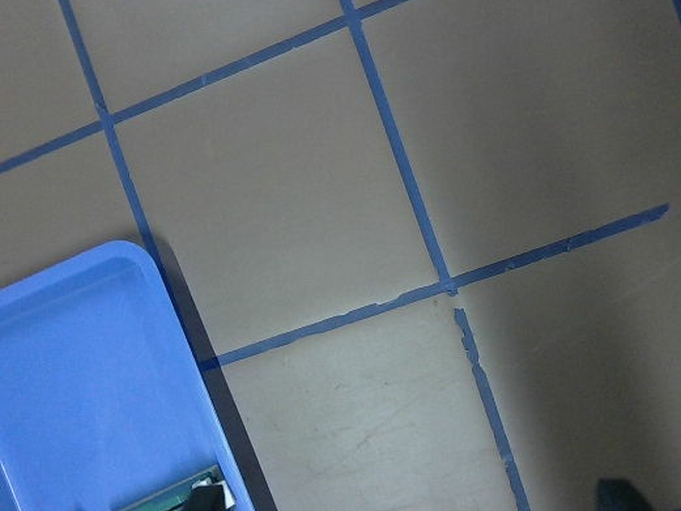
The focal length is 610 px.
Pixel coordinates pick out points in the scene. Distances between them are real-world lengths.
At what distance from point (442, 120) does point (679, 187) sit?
7.65 inches

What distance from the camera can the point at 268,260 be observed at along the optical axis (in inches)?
21.03

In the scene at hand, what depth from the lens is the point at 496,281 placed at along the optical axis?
1.641ft

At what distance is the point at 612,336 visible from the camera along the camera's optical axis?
1.591 ft

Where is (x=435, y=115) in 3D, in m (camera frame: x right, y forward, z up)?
(0.079, 0.505, 0.116)

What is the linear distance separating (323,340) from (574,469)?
9.32 inches

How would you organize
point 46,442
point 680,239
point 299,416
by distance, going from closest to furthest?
point 680,239, point 299,416, point 46,442

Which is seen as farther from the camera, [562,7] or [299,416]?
[299,416]

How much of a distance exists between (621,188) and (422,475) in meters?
0.290

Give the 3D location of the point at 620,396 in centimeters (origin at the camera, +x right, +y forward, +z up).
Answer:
(22.9, 48.5, -11.5)

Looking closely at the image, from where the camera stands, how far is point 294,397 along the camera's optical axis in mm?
534

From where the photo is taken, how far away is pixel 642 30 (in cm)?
47.4

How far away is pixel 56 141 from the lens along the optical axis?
0.566 metres

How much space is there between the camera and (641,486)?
484 millimetres

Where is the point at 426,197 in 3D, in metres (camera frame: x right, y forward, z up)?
(0.072, 0.508, 0.048)

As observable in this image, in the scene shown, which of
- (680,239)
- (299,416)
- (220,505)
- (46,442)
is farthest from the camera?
(46,442)

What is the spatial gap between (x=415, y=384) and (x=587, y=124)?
0.839 feet

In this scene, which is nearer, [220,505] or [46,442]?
[220,505]

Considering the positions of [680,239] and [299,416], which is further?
[299,416]

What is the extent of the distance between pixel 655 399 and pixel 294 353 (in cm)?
30.2

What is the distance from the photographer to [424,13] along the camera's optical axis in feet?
1.653

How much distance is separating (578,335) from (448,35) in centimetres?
26.7

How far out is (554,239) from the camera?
1.610 feet
